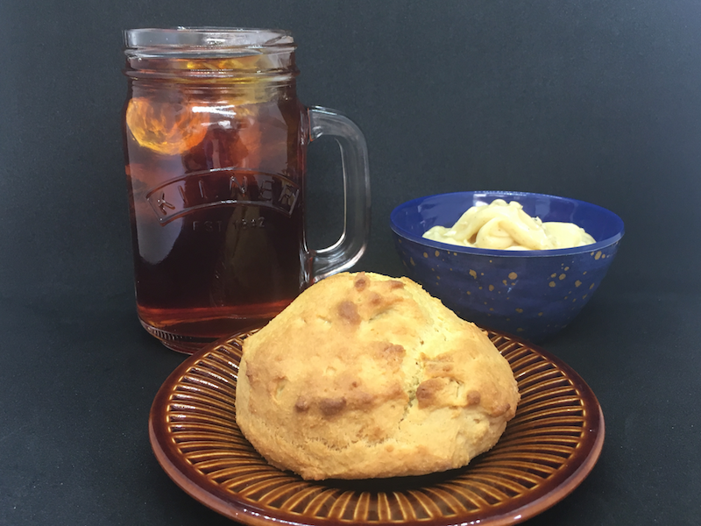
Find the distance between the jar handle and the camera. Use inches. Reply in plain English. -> In this image, the depth of the jar handle is roughly 20.3 inches.
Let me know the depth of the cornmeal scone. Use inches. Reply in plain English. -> Judging by eye, the cornmeal scone is 15.2 inches from the camera.
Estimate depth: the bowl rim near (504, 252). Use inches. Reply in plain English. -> The range from the camera to the bowl rim near (504, 252) is 18.6 inches.
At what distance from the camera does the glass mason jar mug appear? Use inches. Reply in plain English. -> From the viewpoint of this photo, the glass mason jar mug is 18.3 inches away.
